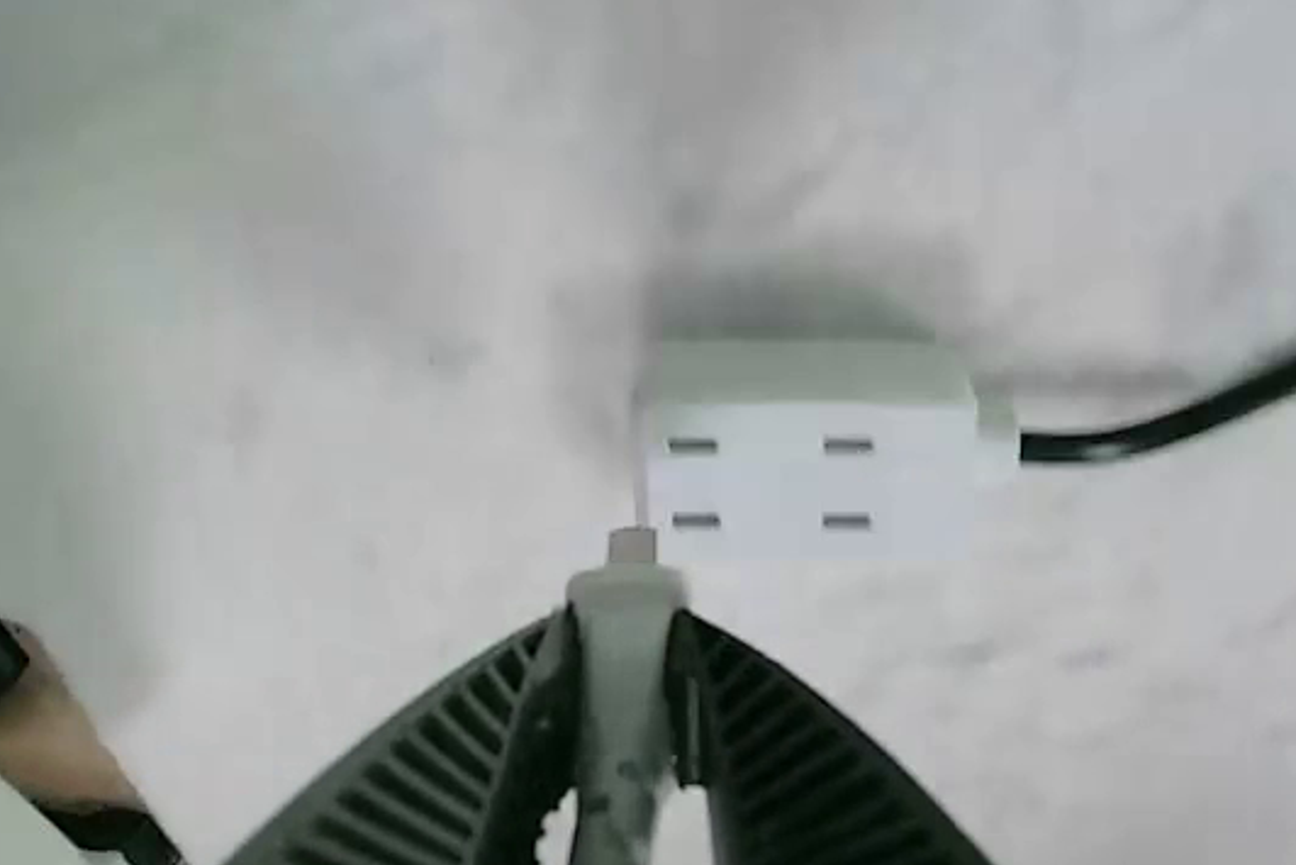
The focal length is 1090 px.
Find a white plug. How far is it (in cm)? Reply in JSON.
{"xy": [785, 449], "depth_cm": 16.5}
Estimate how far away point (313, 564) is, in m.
0.201
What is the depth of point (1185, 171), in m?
0.163
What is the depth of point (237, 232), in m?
0.176
